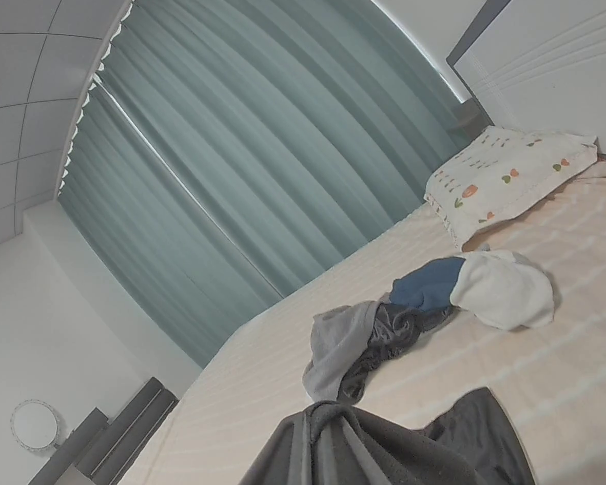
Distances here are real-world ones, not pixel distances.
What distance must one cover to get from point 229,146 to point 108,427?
261.3 cm

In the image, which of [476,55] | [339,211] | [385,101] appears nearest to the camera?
[476,55]

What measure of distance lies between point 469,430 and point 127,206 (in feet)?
8.853

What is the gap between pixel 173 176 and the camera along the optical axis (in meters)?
1.898

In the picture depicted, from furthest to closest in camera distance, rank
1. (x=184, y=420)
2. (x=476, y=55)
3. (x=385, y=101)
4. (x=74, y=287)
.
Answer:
1. (x=74, y=287)
2. (x=385, y=101)
3. (x=184, y=420)
4. (x=476, y=55)

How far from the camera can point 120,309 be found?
246.1 cm

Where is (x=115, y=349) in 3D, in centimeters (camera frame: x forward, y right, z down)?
(236.4, -204.7, 110.6)

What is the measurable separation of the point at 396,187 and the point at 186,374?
2.780 metres

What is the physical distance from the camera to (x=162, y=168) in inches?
75.01

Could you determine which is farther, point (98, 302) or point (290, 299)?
point (98, 302)

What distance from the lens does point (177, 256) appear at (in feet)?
7.170

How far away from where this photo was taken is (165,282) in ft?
7.761

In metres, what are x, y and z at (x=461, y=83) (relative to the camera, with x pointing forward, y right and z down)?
(1.053, 0.734, -0.764)

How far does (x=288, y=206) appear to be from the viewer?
1733mm

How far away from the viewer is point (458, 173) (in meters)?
0.836

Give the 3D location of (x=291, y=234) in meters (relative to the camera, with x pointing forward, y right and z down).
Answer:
(1.800, -0.076, -0.056)

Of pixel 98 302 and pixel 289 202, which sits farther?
pixel 98 302

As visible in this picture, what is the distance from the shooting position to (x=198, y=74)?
5.146 feet

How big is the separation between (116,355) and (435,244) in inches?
126.69

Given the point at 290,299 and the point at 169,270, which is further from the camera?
the point at 169,270

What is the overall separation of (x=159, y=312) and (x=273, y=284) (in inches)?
59.22

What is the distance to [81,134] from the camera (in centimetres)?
205.3

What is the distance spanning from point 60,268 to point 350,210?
2.928 metres
